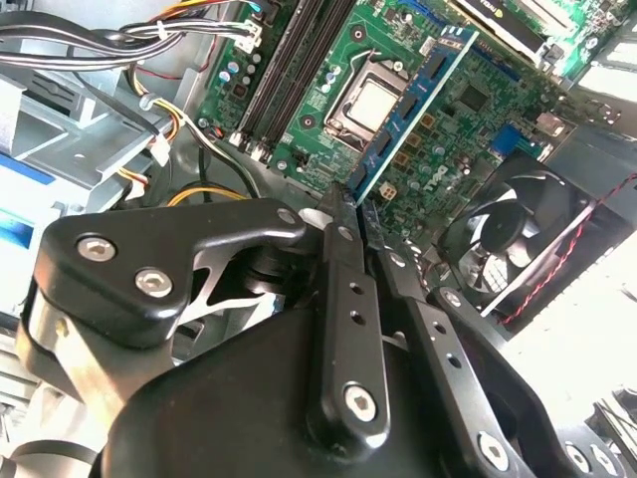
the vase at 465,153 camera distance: not in view
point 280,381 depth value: 7 cm
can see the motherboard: yes
